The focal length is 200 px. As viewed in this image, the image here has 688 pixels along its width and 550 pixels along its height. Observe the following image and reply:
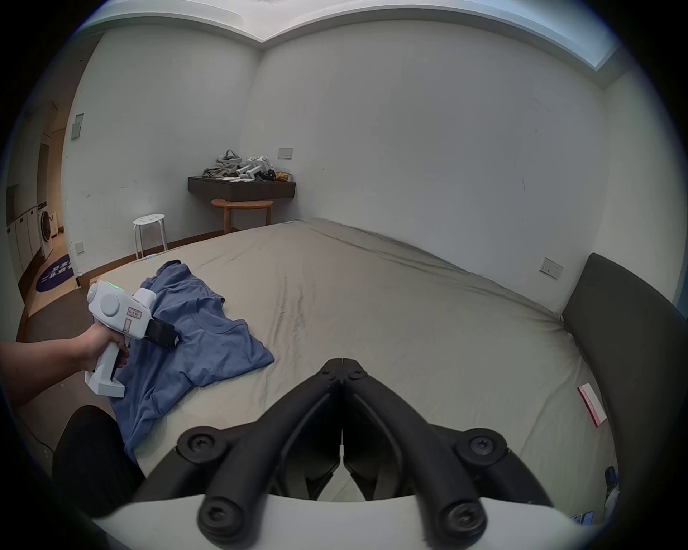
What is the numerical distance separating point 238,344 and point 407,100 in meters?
1.55

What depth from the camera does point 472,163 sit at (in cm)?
93.7

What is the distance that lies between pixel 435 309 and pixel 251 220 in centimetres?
186.5

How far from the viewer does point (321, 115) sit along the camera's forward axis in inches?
49.83

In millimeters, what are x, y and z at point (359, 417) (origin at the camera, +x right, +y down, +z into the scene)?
(7, 60, 72)

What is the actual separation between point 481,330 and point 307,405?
0.76 metres

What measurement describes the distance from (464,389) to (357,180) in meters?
1.35

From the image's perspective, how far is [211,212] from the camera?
6.098ft

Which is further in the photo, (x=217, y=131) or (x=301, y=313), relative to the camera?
(x=217, y=131)

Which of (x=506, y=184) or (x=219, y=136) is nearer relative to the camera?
(x=506, y=184)

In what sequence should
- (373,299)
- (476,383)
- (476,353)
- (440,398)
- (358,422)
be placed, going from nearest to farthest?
(358,422)
(440,398)
(476,383)
(476,353)
(373,299)

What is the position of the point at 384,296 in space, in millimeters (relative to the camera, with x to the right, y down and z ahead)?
(141, 74, 703)

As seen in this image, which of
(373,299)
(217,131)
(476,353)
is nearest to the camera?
(476,353)

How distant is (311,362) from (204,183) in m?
1.70

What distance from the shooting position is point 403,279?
0.86 meters

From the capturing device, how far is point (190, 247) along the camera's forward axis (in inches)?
29.18

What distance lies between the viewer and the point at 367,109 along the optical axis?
110.1cm

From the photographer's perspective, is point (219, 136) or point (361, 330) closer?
point (361, 330)

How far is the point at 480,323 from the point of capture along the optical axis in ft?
2.11

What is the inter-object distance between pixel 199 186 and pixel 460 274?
2.12 meters

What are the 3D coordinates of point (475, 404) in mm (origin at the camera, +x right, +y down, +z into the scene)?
(302, 297, 341)

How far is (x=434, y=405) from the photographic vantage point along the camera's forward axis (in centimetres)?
34.2

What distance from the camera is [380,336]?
516mm
